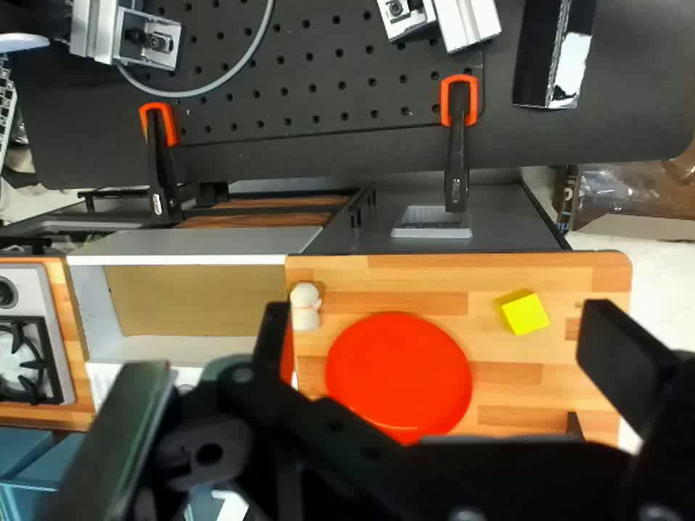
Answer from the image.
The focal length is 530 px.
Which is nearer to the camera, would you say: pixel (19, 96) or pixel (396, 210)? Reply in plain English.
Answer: It's pixel (19, 96).
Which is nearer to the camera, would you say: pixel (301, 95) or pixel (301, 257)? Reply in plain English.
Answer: It's pixel (301, 95).
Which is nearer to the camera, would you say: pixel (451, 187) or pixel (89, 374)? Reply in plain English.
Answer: It's pixel (451, 187).
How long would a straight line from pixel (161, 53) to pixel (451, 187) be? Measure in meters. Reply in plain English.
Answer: It comes to 0.279 m.
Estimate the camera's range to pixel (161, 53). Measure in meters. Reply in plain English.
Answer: 0.468 m or so.
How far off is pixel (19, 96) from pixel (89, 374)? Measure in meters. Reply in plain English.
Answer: Roughly 0.424 m.
